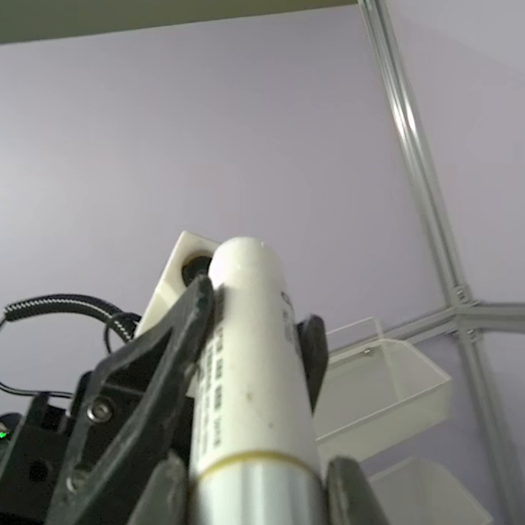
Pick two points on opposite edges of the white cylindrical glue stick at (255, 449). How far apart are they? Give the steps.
Physical span: about 2.3 cm
Edges: (192, 445), (318, 454)
Apparent span = sqrt((318 - 192)^2 + (454 - 445)^2) = 126 px
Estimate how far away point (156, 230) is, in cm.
75.1
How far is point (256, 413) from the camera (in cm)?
9.4
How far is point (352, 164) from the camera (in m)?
0.869
